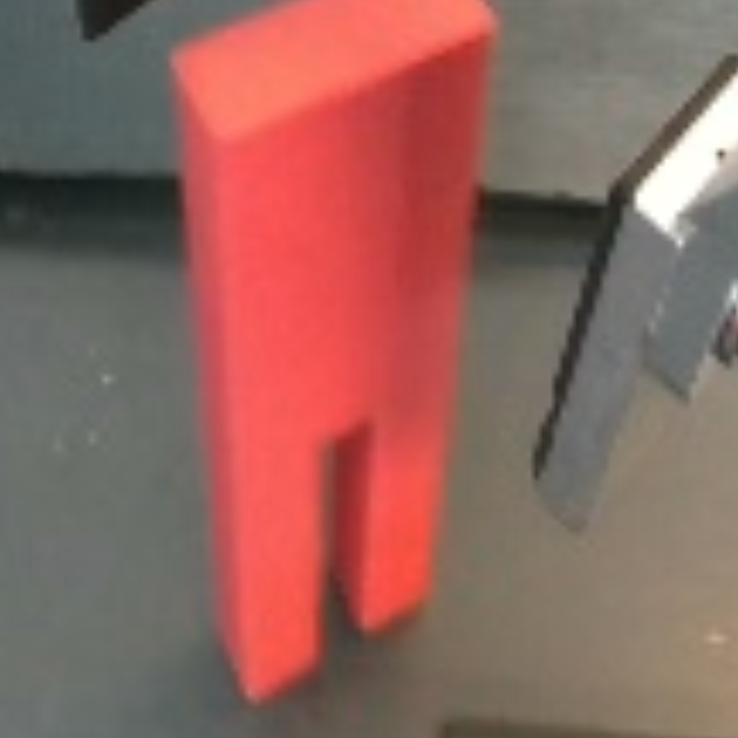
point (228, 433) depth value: 0.158 meters
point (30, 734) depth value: 0.193 meters
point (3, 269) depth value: 0.255 meters
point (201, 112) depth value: 0.129 meters
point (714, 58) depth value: 0.259 meters
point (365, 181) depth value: 0.142 meters
